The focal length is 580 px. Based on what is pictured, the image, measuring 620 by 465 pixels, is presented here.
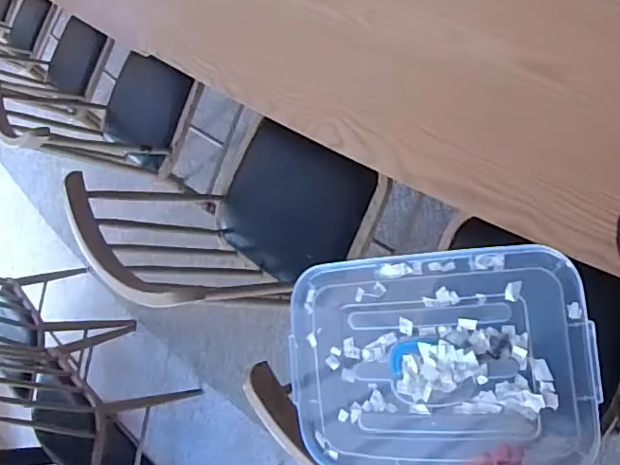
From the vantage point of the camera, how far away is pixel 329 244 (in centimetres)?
120.6

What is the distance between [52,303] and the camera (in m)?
2.866

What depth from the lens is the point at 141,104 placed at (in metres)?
1.757

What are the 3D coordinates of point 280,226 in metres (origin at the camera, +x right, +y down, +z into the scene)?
(-0.066, -0.012, 1.290)

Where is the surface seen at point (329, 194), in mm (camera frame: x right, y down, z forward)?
(41, -77, 1202)

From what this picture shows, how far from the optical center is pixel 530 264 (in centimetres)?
55.7

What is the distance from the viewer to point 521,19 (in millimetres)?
696

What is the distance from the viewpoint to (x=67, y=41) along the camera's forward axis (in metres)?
2.020

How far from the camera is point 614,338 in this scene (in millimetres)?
853

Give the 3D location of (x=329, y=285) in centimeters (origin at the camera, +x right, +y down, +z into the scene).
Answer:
(2.2, 6.4, 71.2)

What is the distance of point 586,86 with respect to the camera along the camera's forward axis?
63.8 cm

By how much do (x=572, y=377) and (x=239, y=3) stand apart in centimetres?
85.5

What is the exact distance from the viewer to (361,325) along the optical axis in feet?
2.227
